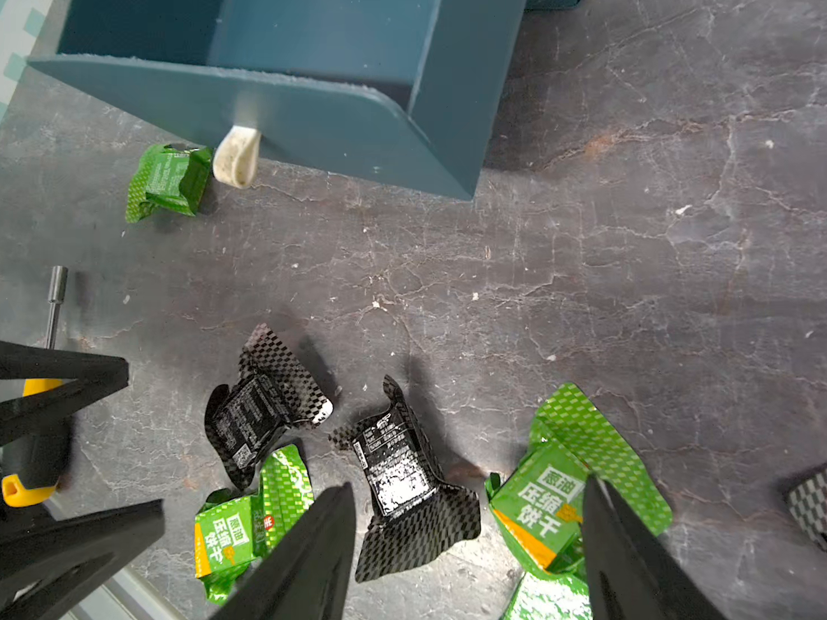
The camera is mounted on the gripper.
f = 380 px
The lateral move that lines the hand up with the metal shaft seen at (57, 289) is 35.9 cm left.
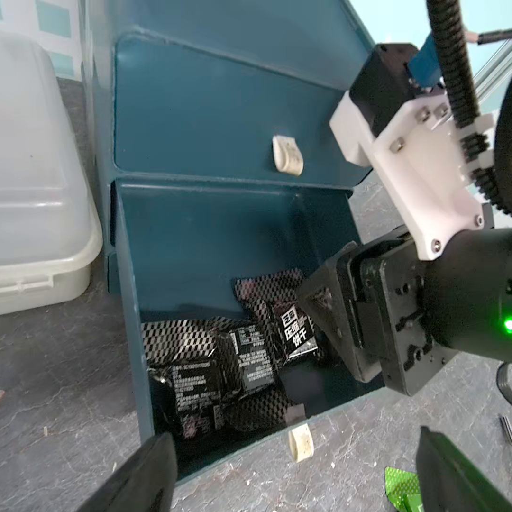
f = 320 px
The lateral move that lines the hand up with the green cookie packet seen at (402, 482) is 11.9 cm right.
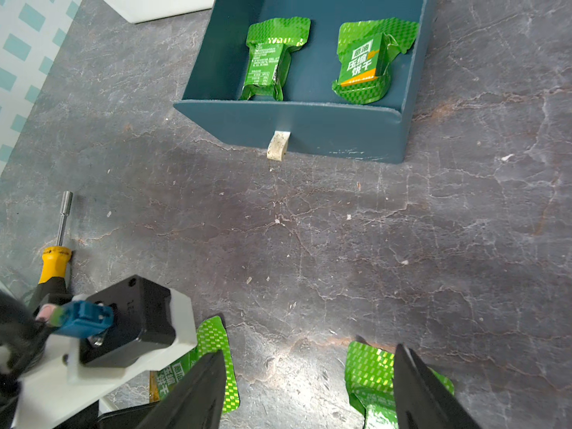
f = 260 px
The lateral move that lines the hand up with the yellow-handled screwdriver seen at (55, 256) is 30.7 cm left.
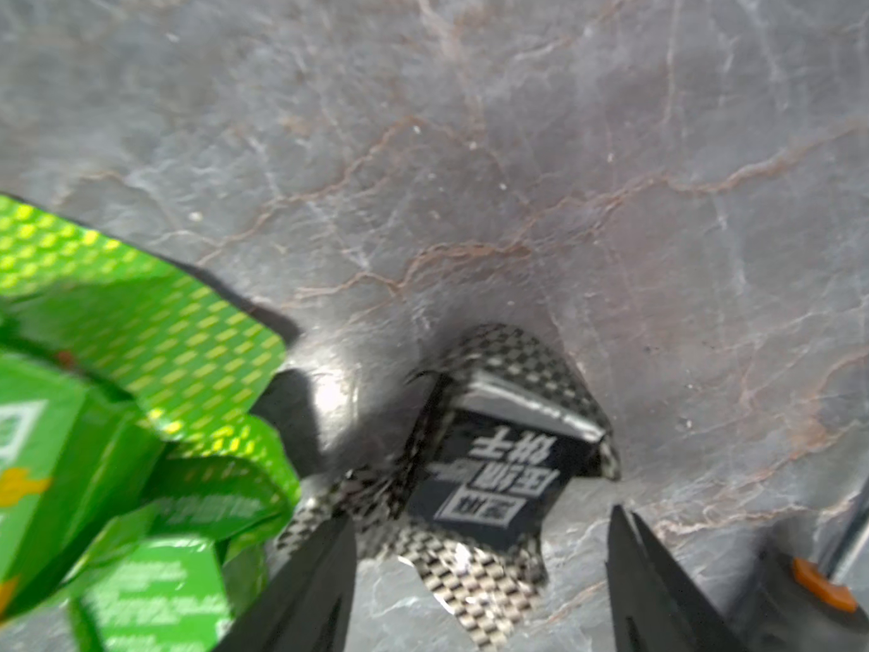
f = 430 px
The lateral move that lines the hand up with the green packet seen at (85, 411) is 7.3 cm left.
